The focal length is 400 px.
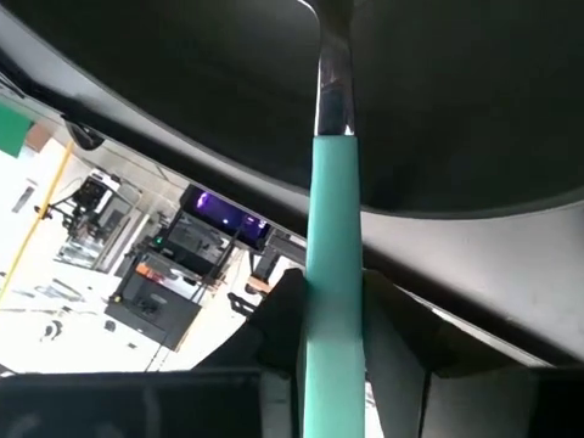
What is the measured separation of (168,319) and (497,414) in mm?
2938

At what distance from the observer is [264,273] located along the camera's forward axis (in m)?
2.660

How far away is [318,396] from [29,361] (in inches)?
224.58

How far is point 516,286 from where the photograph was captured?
350 mm

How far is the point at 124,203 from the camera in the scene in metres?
5.877

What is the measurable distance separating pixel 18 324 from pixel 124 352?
1.336 meters

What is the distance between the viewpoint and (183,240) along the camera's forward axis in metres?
3.017

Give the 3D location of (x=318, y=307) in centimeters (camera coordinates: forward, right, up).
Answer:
(9.4, 0.6, -2.1)

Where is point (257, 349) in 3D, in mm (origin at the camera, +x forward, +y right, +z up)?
(63, -6, -21)

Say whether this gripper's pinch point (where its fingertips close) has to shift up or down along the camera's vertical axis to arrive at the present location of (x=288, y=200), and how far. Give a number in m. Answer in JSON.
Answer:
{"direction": "up", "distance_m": 0.042}

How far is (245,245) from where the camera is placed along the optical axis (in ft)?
7.671

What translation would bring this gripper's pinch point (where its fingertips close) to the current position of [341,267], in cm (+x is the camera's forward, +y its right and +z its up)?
(-1.3, 0.0, 0.8)

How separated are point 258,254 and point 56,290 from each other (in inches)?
163.65

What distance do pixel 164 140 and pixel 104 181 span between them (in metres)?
6.209

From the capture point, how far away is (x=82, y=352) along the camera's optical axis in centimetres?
467.2

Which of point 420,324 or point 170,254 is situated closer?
point 420,324

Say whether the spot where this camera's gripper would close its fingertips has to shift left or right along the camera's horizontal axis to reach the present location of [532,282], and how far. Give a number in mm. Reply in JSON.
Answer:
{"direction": "right", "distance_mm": 191}

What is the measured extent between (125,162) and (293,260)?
332.3cm

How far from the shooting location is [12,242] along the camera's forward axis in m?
5.558

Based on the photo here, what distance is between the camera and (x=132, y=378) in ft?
0.115

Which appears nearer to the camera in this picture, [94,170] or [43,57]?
[43,57]

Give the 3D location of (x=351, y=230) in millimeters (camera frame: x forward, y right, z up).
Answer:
(97, 15, -3)

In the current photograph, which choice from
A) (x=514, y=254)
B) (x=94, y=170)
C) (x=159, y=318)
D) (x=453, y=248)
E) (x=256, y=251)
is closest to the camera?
(x=514, y=254)

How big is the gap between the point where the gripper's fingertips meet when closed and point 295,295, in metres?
0.025

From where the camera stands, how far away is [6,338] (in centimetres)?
463.7

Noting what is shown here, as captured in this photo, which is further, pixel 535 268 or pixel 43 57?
pixel 43 57

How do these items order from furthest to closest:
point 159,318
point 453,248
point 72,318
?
point 72,318, point 159,318, point 453,248
